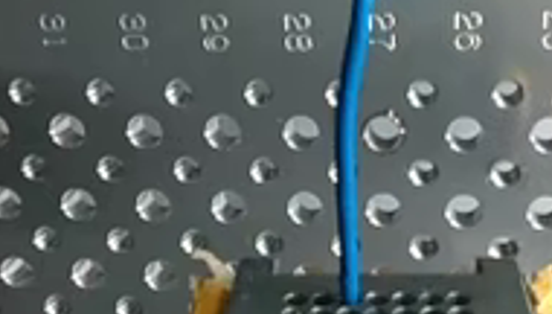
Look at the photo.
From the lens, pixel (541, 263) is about 8.4 in away.
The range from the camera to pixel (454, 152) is 8.2 in.
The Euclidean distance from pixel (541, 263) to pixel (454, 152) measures 1.4 in.
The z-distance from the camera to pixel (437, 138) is 8.2 in.
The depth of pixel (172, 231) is 9.1 in.
